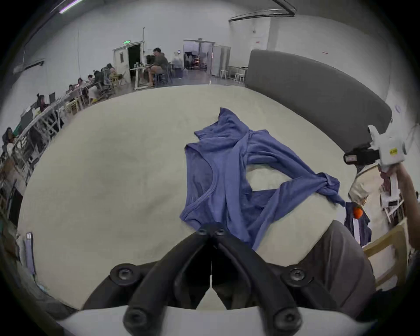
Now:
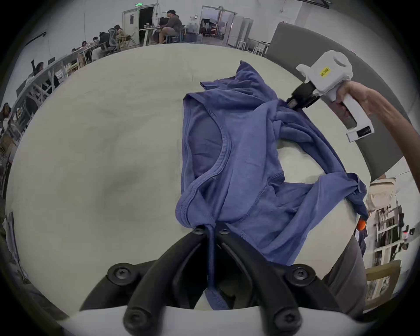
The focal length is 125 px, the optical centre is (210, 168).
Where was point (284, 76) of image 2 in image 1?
[260, 103]
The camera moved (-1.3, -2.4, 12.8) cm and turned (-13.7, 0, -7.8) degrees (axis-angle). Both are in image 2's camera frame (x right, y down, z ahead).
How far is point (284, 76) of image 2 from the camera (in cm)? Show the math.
In image 1: (260, 103)
Lens distortion: too large to triangulate
Estimated depth ~ 56.8 cm
